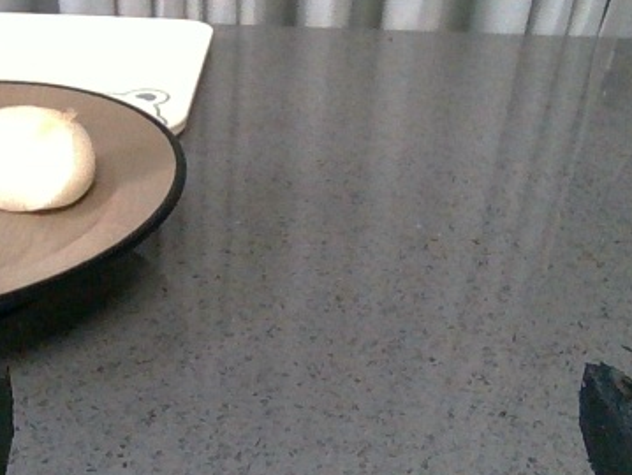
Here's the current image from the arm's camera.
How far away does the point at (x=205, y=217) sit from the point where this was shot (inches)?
14.5in
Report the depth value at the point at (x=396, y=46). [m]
0.677m
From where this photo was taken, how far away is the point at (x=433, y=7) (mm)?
731mm
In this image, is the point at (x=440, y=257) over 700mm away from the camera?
Nope
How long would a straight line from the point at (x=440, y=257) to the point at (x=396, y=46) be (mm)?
374mm
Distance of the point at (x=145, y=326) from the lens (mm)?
287mm
